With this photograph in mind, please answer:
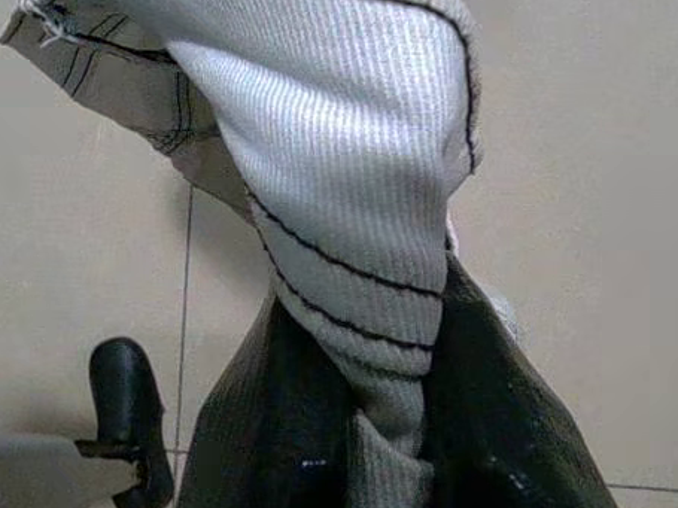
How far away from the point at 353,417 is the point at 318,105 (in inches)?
1.24

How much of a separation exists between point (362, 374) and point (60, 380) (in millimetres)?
703

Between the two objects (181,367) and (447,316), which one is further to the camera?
(181,367)

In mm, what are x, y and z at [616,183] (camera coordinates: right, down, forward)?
(302, -77, 665)

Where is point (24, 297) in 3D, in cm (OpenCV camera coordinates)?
(-35.9, 4.9, 67.6)

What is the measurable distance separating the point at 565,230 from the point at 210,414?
0.661 m

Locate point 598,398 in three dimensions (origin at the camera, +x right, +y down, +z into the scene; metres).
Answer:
(0.280, 0.156, 0.671)

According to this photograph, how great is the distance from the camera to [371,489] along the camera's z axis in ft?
0.202

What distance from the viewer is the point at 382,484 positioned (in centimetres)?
6.2

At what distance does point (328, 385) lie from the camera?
0.060m

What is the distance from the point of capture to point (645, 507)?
2.216 feet

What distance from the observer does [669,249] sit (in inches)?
26.26

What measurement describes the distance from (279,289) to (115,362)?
2.088 ft

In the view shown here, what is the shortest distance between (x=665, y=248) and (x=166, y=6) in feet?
2.324

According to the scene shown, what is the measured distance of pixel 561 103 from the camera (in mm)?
662

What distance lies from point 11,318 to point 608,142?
69.7 cm

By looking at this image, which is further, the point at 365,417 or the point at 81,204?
the point at 81,204

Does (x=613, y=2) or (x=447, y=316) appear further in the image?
(x=613, y=2)

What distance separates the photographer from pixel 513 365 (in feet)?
0.204

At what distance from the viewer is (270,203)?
0.064 metres

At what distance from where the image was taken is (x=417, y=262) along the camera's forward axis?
6.2 centimetres
